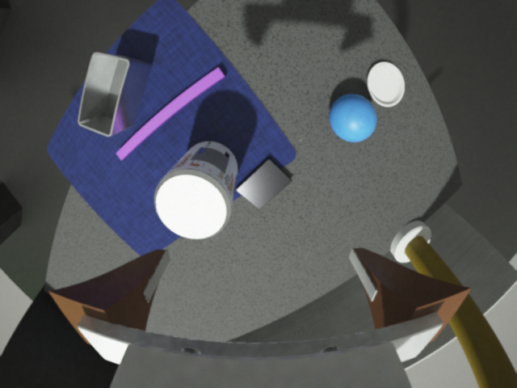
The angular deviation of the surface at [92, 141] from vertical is 90°.
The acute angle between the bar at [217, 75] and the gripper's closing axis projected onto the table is 32°.
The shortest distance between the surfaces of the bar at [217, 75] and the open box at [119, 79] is 1.2 cm.
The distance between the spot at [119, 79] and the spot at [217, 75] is 14.0 cm.
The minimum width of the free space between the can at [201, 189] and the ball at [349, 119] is 12.5 cm.
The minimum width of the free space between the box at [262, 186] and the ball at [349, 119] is 8.4 cm.
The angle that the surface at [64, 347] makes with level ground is 90°.
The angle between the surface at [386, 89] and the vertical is 90°.
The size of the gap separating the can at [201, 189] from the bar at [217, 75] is 4.9 cm.
